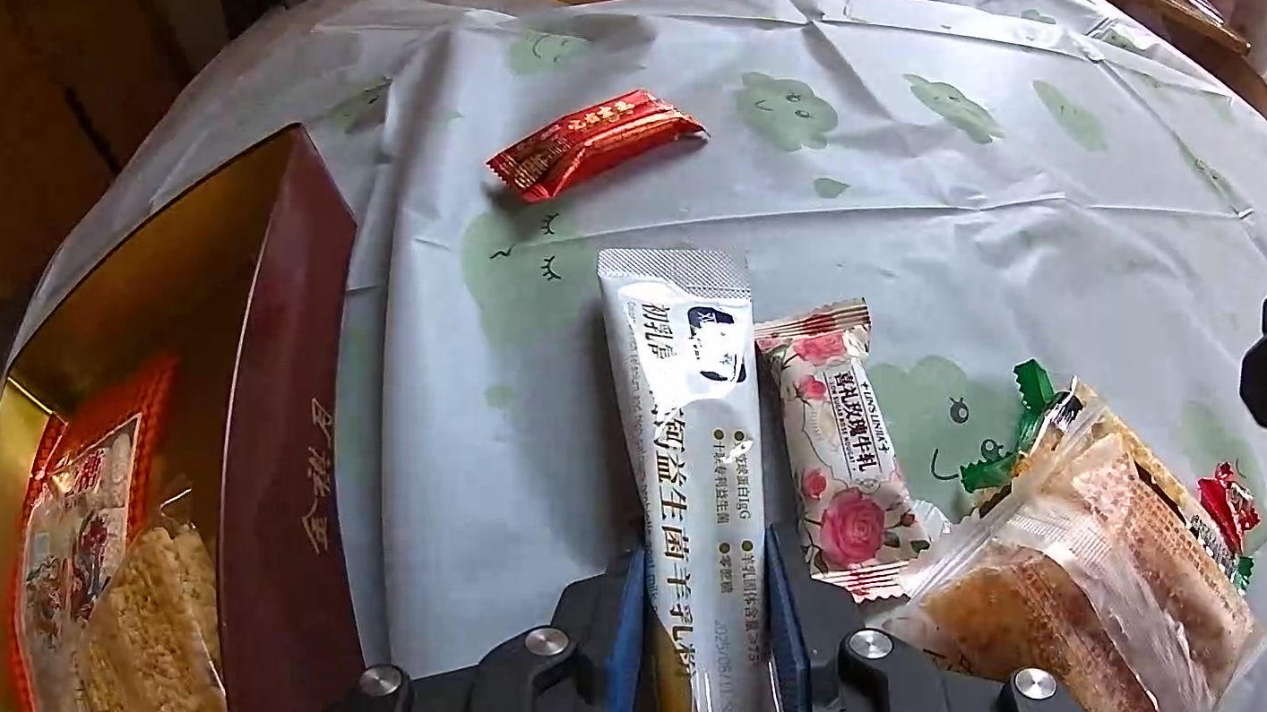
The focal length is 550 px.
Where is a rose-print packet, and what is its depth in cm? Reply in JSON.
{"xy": [839, 448], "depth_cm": 12.2}
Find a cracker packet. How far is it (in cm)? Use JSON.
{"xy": [1083, 591], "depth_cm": 8.3}
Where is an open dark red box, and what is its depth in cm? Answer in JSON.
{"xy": [295, 324], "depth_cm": 11.6}
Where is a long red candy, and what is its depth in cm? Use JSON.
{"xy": [596, 145], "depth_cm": 17.7}
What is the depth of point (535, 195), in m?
0.171
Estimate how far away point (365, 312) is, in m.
0.157
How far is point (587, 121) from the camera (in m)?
0.181
